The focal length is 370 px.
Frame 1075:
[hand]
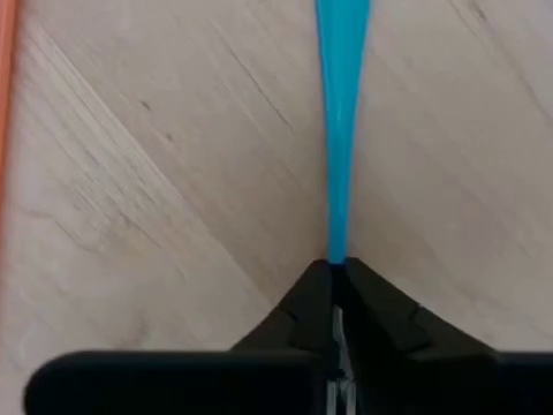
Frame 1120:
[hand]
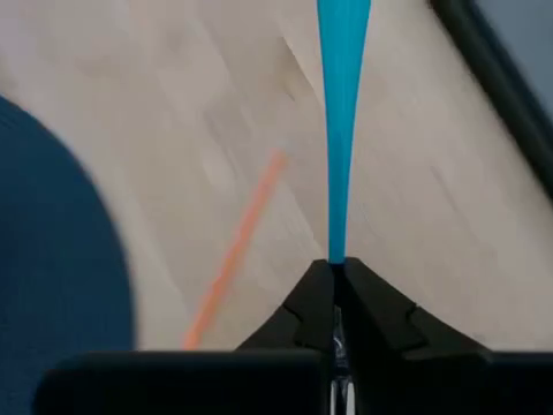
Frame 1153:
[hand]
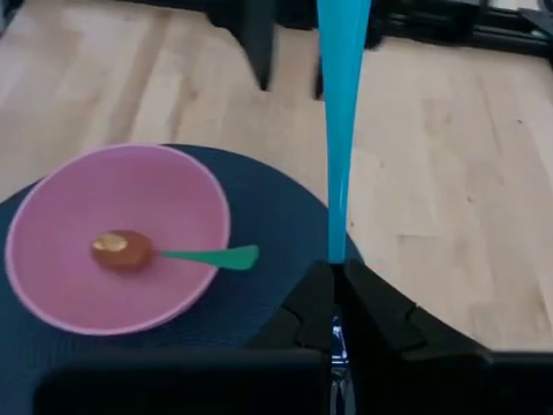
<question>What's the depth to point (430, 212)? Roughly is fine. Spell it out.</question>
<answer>fifteen inches</answer>
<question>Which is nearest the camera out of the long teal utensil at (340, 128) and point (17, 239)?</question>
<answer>the long teal utensil at (340, 128)</answer>
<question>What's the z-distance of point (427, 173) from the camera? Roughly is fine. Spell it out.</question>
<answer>sixteen inches</answer>
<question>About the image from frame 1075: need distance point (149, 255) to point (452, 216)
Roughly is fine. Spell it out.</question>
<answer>three inches</answer>
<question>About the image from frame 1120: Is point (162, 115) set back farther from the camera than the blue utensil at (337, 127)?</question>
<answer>yes</answer>
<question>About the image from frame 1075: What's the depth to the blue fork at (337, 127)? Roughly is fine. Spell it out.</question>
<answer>four inches</answer>
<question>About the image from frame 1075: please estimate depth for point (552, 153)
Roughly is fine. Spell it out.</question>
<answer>four inches</answer>
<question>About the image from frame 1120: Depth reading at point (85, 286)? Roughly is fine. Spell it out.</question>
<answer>nine inches</answer>
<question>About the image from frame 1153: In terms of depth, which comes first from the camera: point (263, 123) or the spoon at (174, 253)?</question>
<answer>the spoon at (174, 253)</answer>
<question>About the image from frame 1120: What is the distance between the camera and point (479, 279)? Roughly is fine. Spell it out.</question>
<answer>nine inches</answer>
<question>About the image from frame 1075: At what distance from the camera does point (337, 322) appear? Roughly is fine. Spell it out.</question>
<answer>four inches</answer>
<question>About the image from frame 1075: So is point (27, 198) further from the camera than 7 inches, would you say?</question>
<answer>no</answer>
